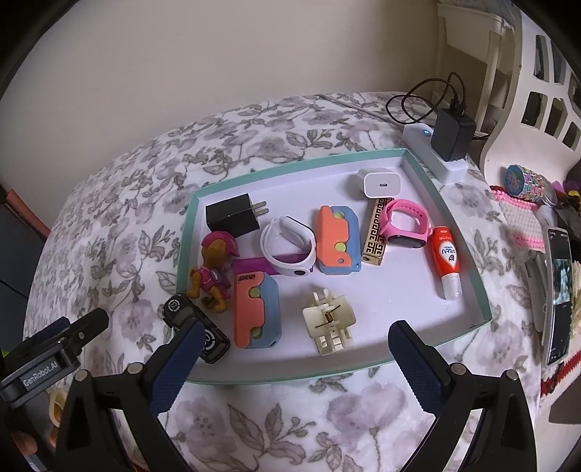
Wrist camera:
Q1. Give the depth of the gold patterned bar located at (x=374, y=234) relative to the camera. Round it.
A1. Its depth is about 21 centimeters.

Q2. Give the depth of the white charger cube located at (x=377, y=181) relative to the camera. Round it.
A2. Its depth is about 21 centimeters.

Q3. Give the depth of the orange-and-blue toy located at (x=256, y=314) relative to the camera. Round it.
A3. Its depth is about 19 centimeters.

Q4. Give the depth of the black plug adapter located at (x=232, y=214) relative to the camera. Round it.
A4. Its depth is about 22 centimeters.

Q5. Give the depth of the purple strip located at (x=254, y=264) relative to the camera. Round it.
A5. Its depth is about 22 centimeters.

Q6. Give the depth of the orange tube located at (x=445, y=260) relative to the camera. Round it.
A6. Its depth is about 18 centimeters.

